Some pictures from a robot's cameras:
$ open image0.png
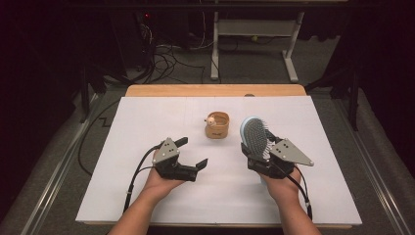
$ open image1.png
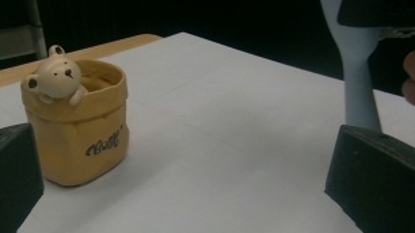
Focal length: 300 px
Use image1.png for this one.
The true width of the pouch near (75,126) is 7.2 cm.
